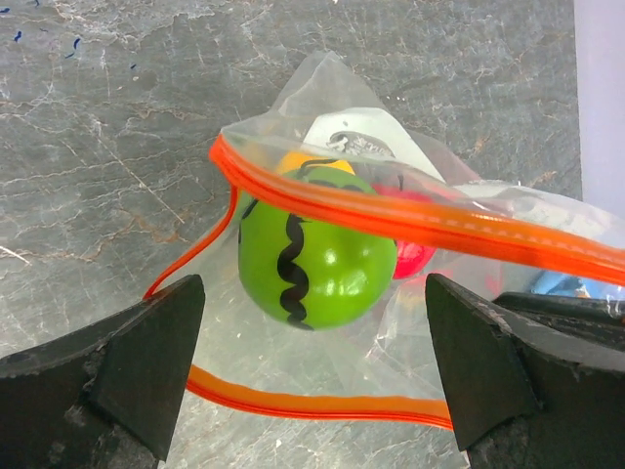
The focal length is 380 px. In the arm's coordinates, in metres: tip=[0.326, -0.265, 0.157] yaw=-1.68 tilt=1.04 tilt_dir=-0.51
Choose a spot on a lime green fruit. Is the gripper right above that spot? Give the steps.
Lime green fruit: at (315, 274)
Going straight down, the gripper lands at: (295, 281)
Gap right in the picture ≈ 0.007 m
Gap up in the picture ≈ 0.003 m
Picture right, in the arm's axes = (cos(yaw), sin(yaw)) = (cos(-1.68), sin(-1.68)) = (-0.109, -0.994)
Picture up, in the arm's axes = (-sin(yaw), cos(yaw)) = (0.994, -0.109)
Move = gap right × picture right + gap up × picture up = 0.007 × (-0.109, -0.994) + 0.003 × (0.994, -0.109) = (0.002, -0.007) m
Target = tip + move = (0.326, -0.265) + (0.002, -0.007) = (0.328, -0.272) m
Length of the move = √(0.002² + (-0.007)²) = 0.007 m
Lined up (within 0.02 m)? 0.007 < 0.02, so yes
